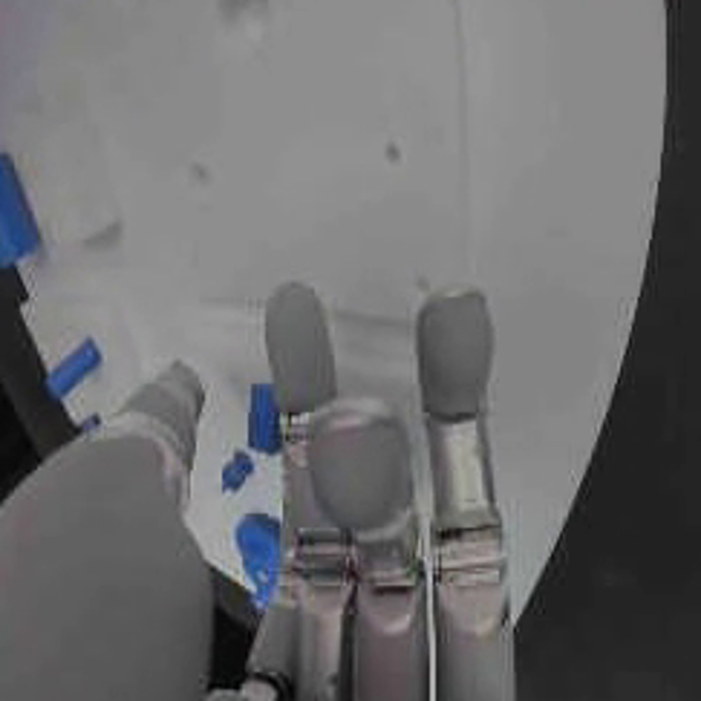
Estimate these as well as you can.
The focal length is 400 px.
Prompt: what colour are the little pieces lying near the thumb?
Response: bright blue

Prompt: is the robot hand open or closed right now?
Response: it's open, with the fingers extended and spread apart.

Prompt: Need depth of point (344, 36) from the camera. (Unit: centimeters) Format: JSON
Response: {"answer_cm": 9.9}

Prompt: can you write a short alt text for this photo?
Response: a grey robotic hand reaches over a pale surface with small plastic-looking pieces scattered on it.

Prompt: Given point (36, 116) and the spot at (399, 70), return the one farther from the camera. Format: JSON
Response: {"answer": "point (36, 116)"}

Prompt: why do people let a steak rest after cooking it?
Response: resting helps the meat hold onto its juices when you slice it.

